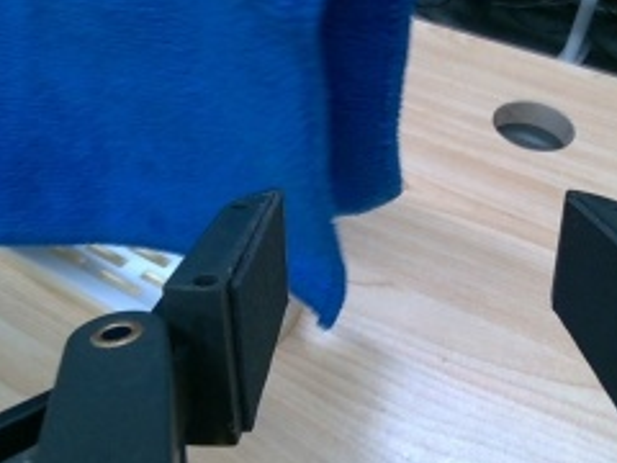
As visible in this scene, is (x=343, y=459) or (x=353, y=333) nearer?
(x=343, y=459)

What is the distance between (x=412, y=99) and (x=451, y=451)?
0.720 feet

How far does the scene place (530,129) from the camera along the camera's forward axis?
0.333 metres

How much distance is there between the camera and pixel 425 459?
0.647 feet

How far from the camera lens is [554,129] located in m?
0.330

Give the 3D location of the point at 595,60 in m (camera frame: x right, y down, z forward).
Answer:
(0.841, -0.503, 1.533)

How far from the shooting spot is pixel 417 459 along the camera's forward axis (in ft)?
0.648

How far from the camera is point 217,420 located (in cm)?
7.9

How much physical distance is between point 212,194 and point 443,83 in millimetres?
225

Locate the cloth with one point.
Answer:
(93, 60)

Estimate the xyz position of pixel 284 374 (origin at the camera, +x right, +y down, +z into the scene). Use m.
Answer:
(-0.009, 0.056, 0.223)

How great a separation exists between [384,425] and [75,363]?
0.525ft

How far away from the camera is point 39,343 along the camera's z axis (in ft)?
0.781

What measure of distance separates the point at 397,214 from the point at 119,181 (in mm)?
138

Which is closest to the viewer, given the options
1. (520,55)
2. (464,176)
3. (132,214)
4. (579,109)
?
(132,214)

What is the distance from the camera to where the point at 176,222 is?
19.6cm

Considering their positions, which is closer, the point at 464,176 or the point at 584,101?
the point at 464,176

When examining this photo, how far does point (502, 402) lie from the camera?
20.9cm
